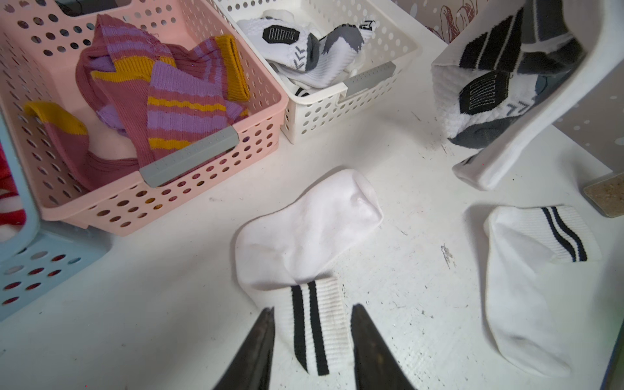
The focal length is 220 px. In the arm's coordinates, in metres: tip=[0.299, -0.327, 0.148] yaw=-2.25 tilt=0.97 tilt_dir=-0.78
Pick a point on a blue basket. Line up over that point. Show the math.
Blue basket: at (50, 249)
Spot straight below the gripper: (292, 316)
Error right in the picture ≈ -0.182 m
Error up in the picture ≈ 0.041 m
Picture right, in the arm's axes = (cos(yaw), sin(yaw)) = (cos(-2.25), sin(-2.25)) = (-0.628, -0.778)
Picture up, in the arm's axes = (-sin(yaw), cos(yaw)) = (0.778, -0.628)
Move = error right × picture right + error up × picture up = -0.182 × (-0.628, -0.778) + 0.041 × (0.778, -0.628) = (0.146, 0.116) m
Goal = tip + move = (0.299, -0.327) + (0.146, 0.116) = (0.445, -0.211) m
Distance to move = √(0.146² + 0.116²) = 0.186 m
Already lined up (within 0.02 m)? 0.186 ≥ 0.02, so no
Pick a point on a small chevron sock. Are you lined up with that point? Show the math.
Small chevron sock: at (284, 42)
Spot straight below the gripper: (292, 316)
Error right in the picture ≈ -0.025 m
Error up in the picture ≈ 0.308 m
Picture right, in the arm's axes = (cos(yaw), sin(yaw)) = (cos(-2.25), sin(-2.25)) = (-0.628, -0.778)
Picture up, in the arm's axes = (-sin(yaw), cos(yaw)) = (0.778, -0.628)
Move = error right × picture right + error up × picture up = -0.025 × (-0.628, -0.778) + 0.308 × (0.778, -0.628) = (0.255, -0.174) m
Goal = tip + move = (0.299, -0.327) + (0.255, -0.174) = (0.554, -0.501) m
Distance to move = √(0.255² + (-0.174)²) = 0.309 m
Lined up (within 0.02 m)? 0.309 ≥ 0.02, so no
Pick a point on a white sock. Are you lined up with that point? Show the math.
White sock: at (534, 236)
Spot straight below the gripper: (292, 316)
Error right in the picture ≈ 0.311 m
Error up in the picture ≈ 0.084 m
Picture right, in the arm's axes = (cos(yaw), sin(yaw)) = (cos(-2.25), sin(-2.25)) = (-0.628, -0.778)
Picture up, in the arm's axes = (-sin(yaw), cos(yaw)) = (0.778, -0.628)
Move = error right × picture right + error up × picture up = 0.311 × (-0.628, -0.778) + 0.084 × (0.778, -0.628) = (-0.130, -0.295) m
Goal = tip + move = (0.299, -0.327) + (-0.130, -0.295) = (0.169, -0.622) m
Distance to move = √((-0.130)² + (-0.295)²) = 0.322 m
Lined up (within 0.02 m)? 0.322 ≥ 0.02, so no
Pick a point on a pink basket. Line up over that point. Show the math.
Pink basket: at (128, 213)
Spot straight below the gripper: (292, 316)
Error right in the picture ≈ -0.152 m
Error up in the picture ≈ 0.077 m
Picture right, in the arm's axes = (cos(yaw), sin(yaw)) = (cos(-2.25), sin(-2.25)) = (-0.628, -0.778)
Picture up, in the arm's axes = (-sin(yaw), cos(yaw)) = (0.778, -0.628)
Move = error right × picture right + error up × picture up = -0.152 × (-0.628, -0.778) + 0.077 × (0.778, -0.628) = (0.155, 0.070) m
Goal = tip + move = (0.299, -0.327) + (0.155, 0.070) = (0.454, -0.257) m
Distance to move = √(0.155² + 0.070²) = 0.170 m
Already lined up (within 0.02 m)? 0.170 ≥ 0.02, so no
